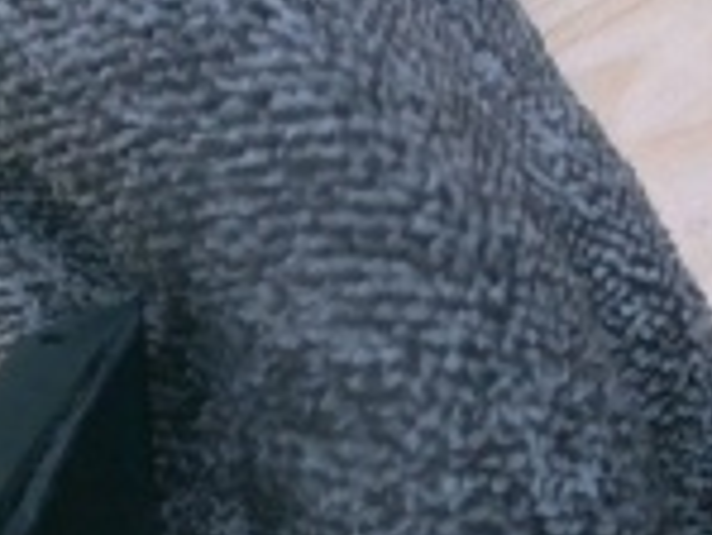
deeper object, the grey cloth near (346, 331) vs pixel (623, 136) - Pixel (623, 136).
camera-to-pixel (427, 260) distance - 78 millimetres.
pixel (40, 183) camera depth - 94 millimetres.
